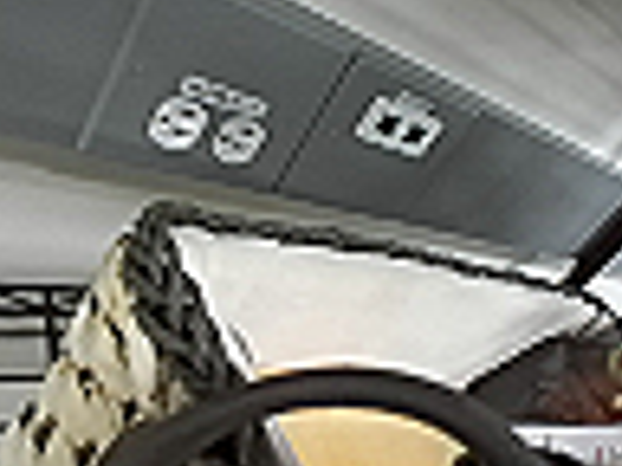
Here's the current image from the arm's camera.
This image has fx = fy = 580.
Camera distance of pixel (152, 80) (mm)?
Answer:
338 millimeters.
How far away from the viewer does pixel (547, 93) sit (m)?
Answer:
0.530 meters.
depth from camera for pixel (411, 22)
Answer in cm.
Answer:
42.5 centimeters.
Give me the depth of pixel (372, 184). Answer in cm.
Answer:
45.9 centimeters.
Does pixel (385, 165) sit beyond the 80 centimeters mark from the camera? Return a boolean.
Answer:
False
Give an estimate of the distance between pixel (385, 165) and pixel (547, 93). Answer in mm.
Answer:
204 millimeters.
